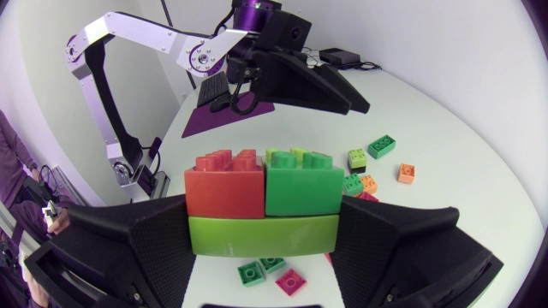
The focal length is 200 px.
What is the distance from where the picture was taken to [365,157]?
333 millimetres

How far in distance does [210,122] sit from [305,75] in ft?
1.949

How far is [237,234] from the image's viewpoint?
0.275 ft

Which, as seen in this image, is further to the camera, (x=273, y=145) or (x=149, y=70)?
(x=149, y=70)

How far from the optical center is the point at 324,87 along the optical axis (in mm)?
146

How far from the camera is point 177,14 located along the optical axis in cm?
200.5

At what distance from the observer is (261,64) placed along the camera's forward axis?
0.528ft

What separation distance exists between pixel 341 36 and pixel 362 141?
931 millimetres

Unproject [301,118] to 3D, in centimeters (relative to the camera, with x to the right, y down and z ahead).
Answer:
(10.4, -7.6, 56.6)

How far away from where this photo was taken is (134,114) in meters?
1.647

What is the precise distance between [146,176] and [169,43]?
1.057 feet

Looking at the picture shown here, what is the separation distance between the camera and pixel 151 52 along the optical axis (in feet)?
6.859

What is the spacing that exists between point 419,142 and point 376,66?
0.549 m

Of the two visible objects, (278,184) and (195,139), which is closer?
(278,184)

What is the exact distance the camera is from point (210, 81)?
1119mm

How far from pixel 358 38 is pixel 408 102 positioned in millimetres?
554

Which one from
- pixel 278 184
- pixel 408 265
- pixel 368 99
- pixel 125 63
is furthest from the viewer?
pixel 125 63

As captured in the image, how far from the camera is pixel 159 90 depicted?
88.73 inches

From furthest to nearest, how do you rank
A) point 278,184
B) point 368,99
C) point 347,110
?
1. point 368,99
2. point 347,110
3. point 278,184

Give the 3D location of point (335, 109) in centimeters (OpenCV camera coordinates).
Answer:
(5.5, -2.8, 14.8)

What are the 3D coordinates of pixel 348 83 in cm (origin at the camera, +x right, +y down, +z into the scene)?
(9.5, -7.0, 20.3)

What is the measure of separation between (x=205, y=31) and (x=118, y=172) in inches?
98.93
